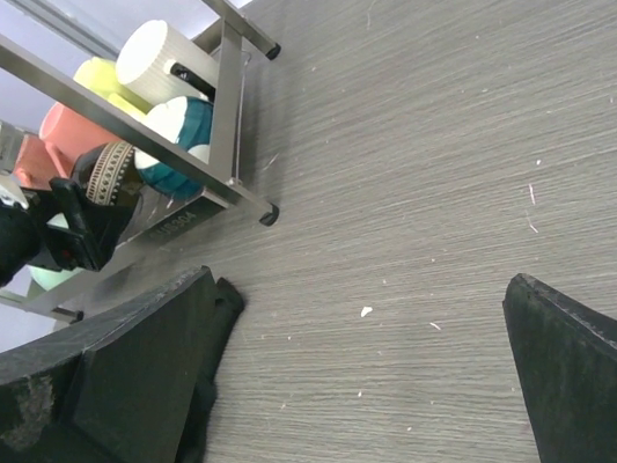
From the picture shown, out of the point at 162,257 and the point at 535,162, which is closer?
the point at 535,162

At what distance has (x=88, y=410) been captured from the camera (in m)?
0.088

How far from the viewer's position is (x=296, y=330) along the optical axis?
437 millimetres

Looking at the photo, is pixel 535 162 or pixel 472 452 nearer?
pixel 472 452

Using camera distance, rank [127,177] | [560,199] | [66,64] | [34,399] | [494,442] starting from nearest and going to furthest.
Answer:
[34,399] < [494,442] < [560,199] < [127,177] < [66,64]

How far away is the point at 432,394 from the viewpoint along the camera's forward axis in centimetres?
32.6

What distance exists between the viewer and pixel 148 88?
1.870 ft

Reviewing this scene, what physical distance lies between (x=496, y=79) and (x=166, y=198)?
14.89 inches

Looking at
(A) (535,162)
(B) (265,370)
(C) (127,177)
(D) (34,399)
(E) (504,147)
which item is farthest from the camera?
(C) (127,177)

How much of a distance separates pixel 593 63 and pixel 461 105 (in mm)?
106

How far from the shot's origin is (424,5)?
1.620 ft

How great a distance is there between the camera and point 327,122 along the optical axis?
1.731 feet

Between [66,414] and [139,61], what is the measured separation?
544 millimetres

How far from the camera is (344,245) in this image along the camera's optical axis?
43.7 centimetres

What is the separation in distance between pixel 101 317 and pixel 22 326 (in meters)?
0.835

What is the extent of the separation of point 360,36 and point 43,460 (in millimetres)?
543

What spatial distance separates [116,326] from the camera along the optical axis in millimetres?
104

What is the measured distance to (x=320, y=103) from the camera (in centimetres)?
55.1

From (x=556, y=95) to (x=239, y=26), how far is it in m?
0.401

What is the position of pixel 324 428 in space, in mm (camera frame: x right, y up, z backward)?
(13, -147, -376)

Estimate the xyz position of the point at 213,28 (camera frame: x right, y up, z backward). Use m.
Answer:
(-0.113, 0.247, -0.619)

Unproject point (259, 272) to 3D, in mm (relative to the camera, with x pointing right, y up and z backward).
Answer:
(-46, -40, -503)

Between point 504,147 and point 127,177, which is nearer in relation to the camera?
point 504,147
